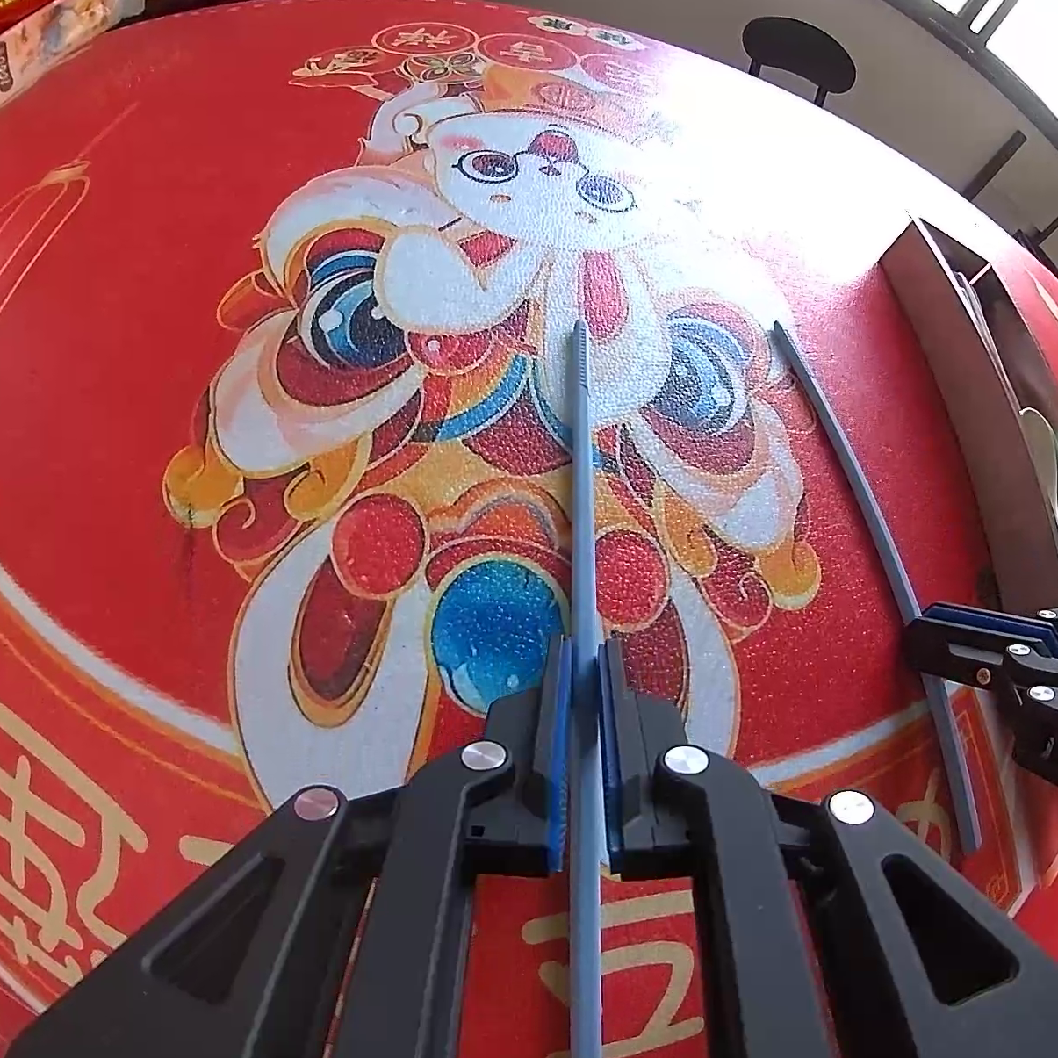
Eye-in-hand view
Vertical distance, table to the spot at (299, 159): 0.0 cm.
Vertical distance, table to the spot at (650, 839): 5.6 cm.
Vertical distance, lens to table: 13.2 cm.
